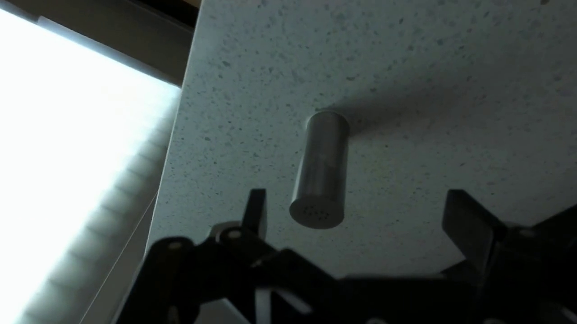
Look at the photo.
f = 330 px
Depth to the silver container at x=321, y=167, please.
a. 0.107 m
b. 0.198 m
b
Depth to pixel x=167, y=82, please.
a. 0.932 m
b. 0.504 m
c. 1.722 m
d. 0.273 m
a
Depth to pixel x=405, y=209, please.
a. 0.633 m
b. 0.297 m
b
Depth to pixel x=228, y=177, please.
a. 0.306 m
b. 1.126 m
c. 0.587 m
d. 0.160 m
a
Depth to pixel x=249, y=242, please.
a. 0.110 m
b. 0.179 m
a
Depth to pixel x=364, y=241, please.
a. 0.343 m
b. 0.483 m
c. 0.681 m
a
